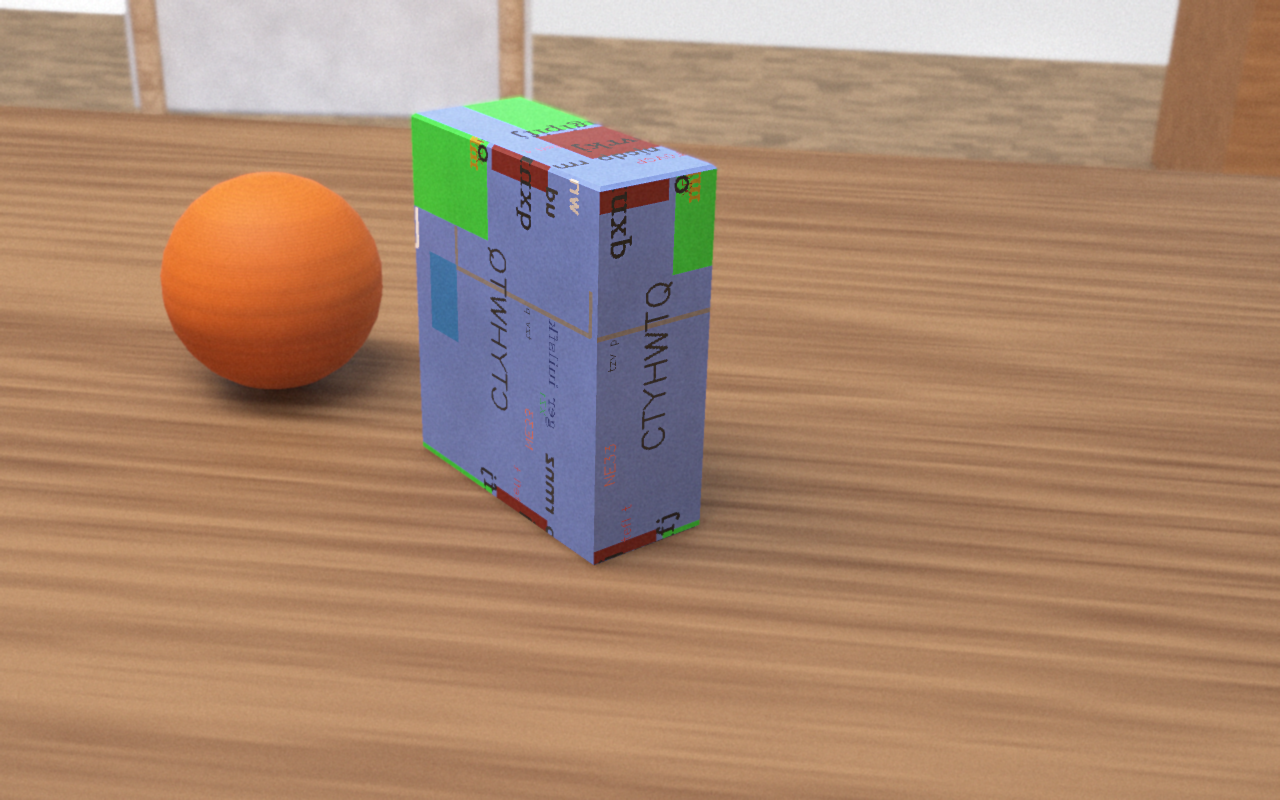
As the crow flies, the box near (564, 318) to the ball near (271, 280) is 96 millimetres.
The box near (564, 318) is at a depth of 304 millimetres.
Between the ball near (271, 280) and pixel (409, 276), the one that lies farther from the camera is pixel (409, 276).
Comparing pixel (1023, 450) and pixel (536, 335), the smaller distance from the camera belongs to pixel (536, 335).
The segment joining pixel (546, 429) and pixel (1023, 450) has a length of 130 millimetres.
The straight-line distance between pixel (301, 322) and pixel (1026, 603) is 185 millimetres.
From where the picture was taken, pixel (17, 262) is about 482 millimetres away.
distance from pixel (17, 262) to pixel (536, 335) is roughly 248 millimetres
